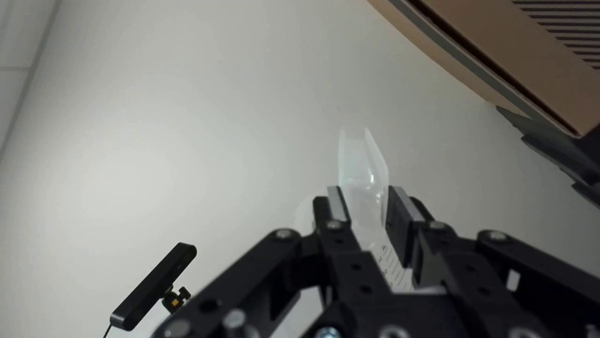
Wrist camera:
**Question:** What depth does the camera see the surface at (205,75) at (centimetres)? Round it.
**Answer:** 146cm

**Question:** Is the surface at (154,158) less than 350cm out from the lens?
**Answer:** Yep

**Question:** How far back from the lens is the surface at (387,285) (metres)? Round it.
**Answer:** 0.09m

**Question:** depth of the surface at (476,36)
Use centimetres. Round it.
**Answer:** 50cm

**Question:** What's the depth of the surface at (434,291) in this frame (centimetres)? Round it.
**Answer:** 10cm

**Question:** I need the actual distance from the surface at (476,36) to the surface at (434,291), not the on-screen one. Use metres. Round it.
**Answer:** 0.52m

